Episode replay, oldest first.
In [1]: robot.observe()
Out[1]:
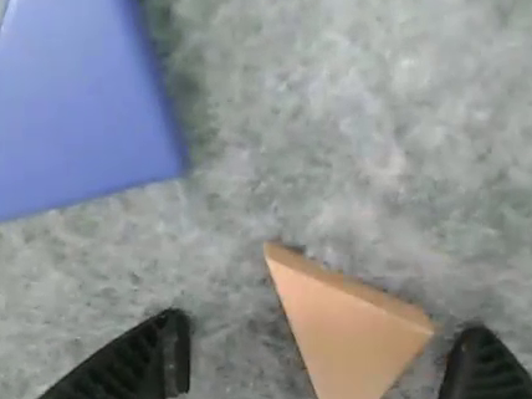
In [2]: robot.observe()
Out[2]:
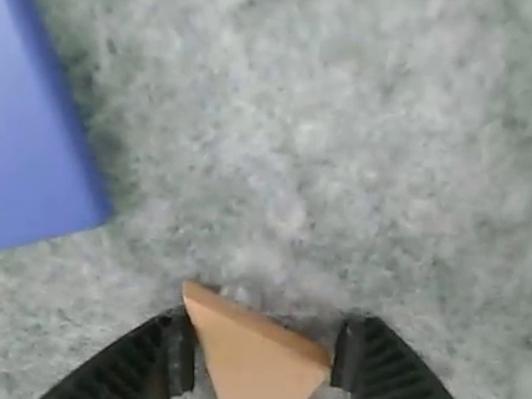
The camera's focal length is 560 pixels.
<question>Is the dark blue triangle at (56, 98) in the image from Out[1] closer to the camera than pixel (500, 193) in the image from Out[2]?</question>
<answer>yes</answer>
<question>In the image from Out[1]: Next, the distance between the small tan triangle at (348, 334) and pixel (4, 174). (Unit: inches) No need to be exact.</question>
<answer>about 3 in</answer>
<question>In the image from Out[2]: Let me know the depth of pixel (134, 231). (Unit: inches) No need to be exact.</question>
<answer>about 4 in</answer>
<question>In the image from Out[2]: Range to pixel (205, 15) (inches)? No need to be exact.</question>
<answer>about 4 in</answer>
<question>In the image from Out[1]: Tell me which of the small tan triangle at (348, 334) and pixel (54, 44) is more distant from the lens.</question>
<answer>the small tan triangle at (348, 334)</answer>
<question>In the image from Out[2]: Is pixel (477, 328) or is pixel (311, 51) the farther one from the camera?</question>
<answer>pixel (477, 328)</answer>
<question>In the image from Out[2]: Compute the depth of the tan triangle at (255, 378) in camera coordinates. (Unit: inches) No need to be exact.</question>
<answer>about 4 in</answer>
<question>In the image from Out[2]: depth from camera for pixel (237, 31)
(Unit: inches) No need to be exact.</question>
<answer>about 4 in</answer>
